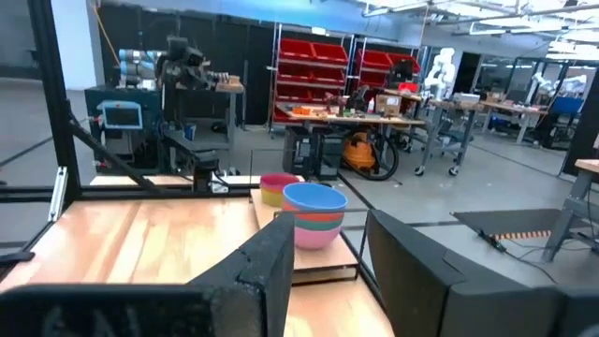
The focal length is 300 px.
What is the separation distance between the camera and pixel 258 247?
0.245 ft

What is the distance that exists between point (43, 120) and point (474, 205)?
5502mm

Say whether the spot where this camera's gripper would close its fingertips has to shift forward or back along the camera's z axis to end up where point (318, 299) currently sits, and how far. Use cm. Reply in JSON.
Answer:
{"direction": "forward", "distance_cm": 51.1}

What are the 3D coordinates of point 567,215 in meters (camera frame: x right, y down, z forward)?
(1.983, 0.332, 2.222)

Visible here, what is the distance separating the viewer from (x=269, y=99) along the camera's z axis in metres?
4.776

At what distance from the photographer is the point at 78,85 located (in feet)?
12.540

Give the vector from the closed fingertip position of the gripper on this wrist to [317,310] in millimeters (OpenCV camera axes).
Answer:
(24, 256, 486)

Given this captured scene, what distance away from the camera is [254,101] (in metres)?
4.751

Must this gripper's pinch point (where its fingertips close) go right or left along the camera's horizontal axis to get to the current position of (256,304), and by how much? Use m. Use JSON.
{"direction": "left", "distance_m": 0.018}

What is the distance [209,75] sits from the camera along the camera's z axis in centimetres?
98.9

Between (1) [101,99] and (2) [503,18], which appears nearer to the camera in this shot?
(1) [101,99]

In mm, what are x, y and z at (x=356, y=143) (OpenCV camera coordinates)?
(682, -330, 3682)

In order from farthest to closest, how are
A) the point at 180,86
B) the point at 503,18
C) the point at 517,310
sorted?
the point at 503,18 → the point at 180,86 → the point at 517,310

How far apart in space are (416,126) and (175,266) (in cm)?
405.6

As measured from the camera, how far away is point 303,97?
15.071 feet

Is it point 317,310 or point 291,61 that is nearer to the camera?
point 317,310

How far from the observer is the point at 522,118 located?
5809 millimetres

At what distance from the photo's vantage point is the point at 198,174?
96.7 centimetres

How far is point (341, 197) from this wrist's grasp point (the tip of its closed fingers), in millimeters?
613

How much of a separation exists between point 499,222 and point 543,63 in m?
4.355

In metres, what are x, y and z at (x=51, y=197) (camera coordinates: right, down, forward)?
(-0.701, 0.076, 0.844)

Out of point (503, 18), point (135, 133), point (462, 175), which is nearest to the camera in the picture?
point (135, 133)

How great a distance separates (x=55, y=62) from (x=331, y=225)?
792 millimetres

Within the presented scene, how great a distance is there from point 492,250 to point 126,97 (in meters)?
3.246

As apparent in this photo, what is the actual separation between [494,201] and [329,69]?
2864mm

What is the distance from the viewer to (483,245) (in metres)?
2.460

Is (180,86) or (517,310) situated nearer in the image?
(517,310)
